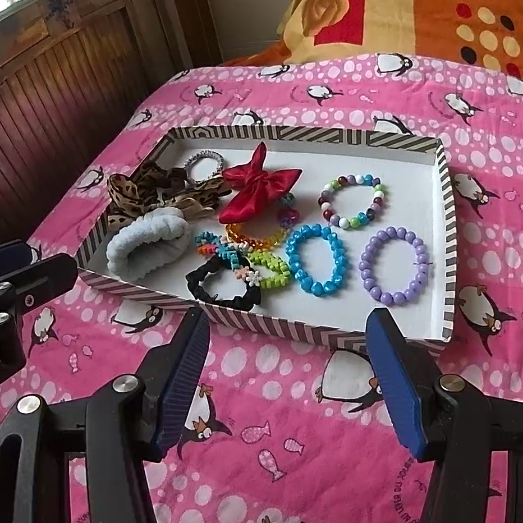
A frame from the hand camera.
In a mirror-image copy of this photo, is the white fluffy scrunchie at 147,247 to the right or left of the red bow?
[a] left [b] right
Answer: b
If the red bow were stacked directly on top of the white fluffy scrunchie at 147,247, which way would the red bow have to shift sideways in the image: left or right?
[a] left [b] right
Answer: a
